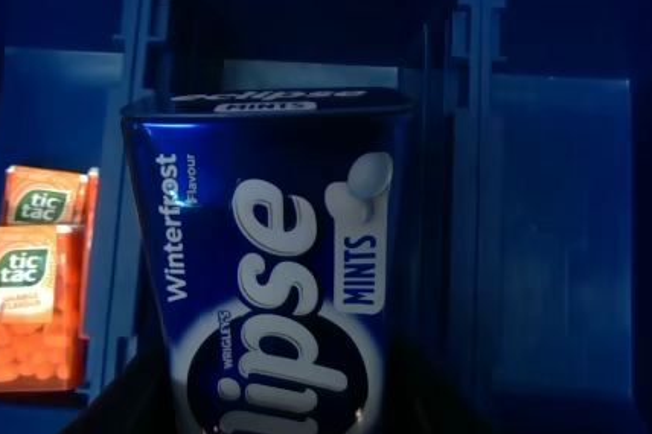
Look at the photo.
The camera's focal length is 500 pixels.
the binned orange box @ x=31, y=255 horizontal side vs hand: left
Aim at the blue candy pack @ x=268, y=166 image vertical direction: up
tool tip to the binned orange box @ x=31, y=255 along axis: 8 centimetres
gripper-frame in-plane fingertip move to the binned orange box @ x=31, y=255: 10 centimetres left, then 4 centimetres down
